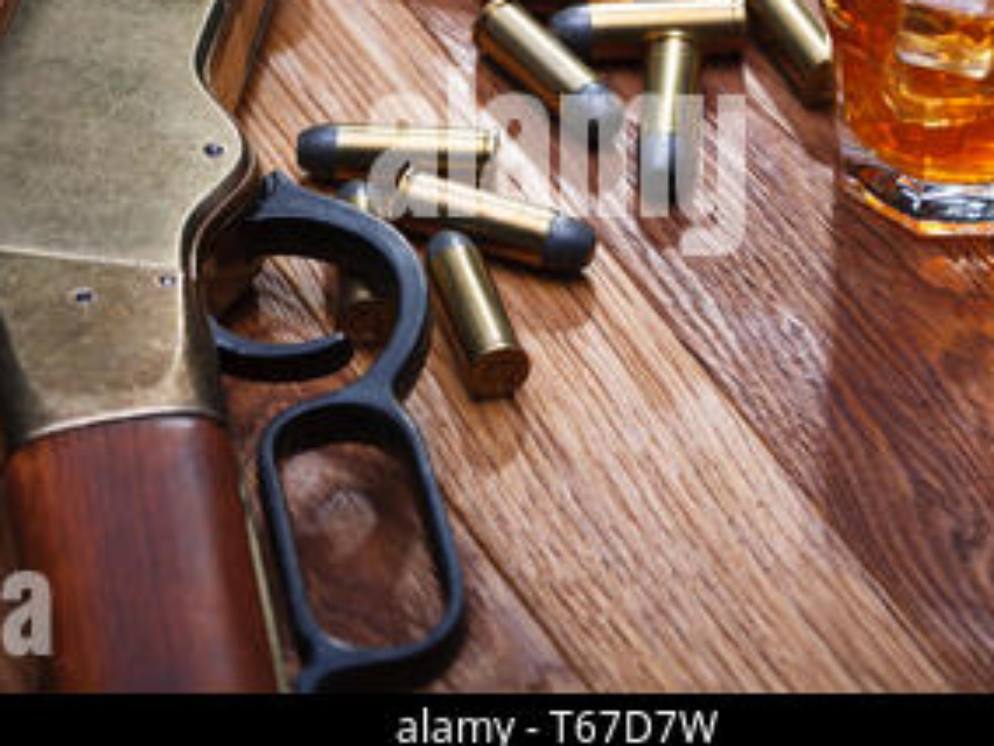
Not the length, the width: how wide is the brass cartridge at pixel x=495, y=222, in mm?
~11 mm
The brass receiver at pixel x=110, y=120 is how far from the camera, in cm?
~51.4 cm
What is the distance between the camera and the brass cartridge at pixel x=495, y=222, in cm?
~55.7 cm
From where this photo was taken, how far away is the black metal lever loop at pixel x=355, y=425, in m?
~0.507 m
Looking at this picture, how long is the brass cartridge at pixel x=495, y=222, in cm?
~4.1 cm
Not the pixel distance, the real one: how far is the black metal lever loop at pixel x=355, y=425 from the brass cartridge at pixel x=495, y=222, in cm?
~6.6 cm
